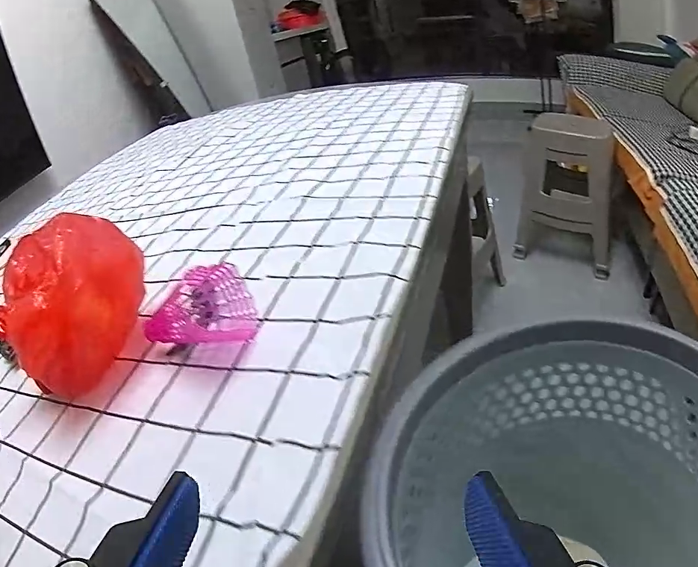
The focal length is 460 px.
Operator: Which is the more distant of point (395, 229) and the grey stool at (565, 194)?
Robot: the grey stool at (565, 194)
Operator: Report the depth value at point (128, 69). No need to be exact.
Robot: 2058mm
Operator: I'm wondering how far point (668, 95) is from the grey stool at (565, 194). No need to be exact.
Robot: 1370mm
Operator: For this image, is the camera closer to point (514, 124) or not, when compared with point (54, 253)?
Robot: no
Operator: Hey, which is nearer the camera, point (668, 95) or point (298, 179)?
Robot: point (298, 179)
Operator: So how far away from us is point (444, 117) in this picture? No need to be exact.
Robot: 659mm
